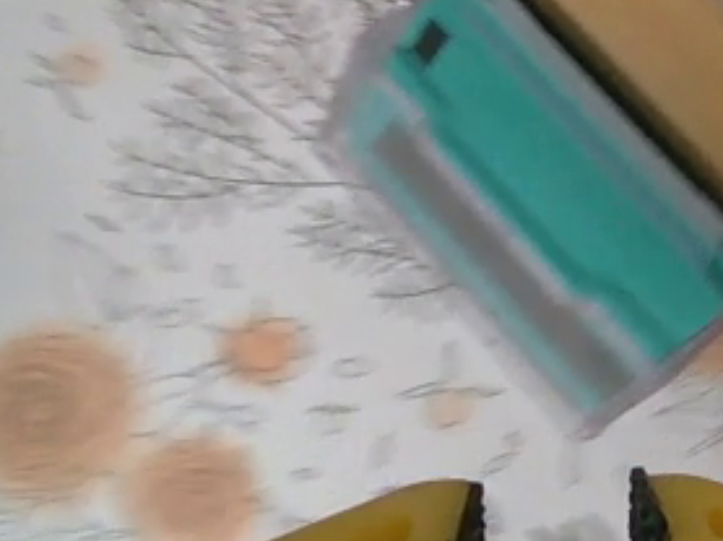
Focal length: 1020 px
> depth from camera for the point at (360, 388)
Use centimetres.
It's roughly 26.5 cm from the lens.
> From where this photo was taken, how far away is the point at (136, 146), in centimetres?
The depth is 27.8 cm.
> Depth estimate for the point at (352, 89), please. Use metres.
Somewhere near 0.250 m.
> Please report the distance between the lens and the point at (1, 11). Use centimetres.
It's about 28.6 cm away.
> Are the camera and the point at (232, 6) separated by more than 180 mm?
Yes.
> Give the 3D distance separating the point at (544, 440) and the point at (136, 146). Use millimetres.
Straight line: 130 mm.
